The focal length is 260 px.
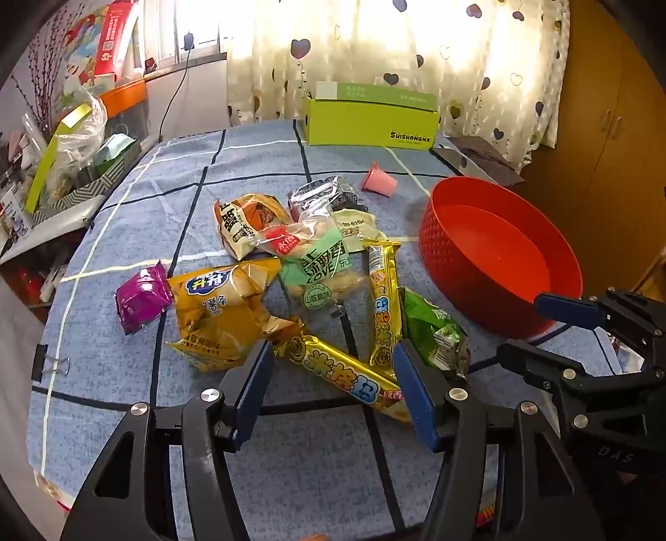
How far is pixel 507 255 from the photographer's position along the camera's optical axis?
270 millimetres

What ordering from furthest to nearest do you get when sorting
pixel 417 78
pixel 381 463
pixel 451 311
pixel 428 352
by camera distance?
pixel 417 78 → pixel 451 311 → pixel 428 352 → pixel 381 463

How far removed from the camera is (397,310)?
0.622ft

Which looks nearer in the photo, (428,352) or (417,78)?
(428,352)

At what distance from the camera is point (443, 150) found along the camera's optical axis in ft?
1.566

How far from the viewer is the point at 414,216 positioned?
30.9cm

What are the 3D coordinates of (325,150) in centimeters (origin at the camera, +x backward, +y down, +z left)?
(-42.7, -23.7, 1.0)

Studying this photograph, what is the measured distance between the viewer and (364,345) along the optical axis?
198 mm

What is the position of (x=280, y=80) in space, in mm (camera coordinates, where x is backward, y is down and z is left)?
(-555, -567, 144)

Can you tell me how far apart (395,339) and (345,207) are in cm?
18.1

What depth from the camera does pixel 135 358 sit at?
16.6cm

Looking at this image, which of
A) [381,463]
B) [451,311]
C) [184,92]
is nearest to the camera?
[381,463]

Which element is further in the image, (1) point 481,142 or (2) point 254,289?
(1) point 481,142

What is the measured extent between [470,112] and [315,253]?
941 millimetres

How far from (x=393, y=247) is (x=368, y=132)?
1.067 ft

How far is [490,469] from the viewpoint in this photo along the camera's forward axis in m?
0.124

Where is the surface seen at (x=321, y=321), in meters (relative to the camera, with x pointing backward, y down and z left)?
(-0.208, 0.034, 0.008)

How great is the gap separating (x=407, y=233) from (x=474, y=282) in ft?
0.374

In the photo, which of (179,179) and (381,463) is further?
(179,179)

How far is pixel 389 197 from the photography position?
0.333 metres

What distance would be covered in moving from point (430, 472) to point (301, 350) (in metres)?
0.130

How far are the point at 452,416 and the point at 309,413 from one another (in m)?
0.117

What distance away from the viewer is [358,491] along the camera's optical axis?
0.405 ft
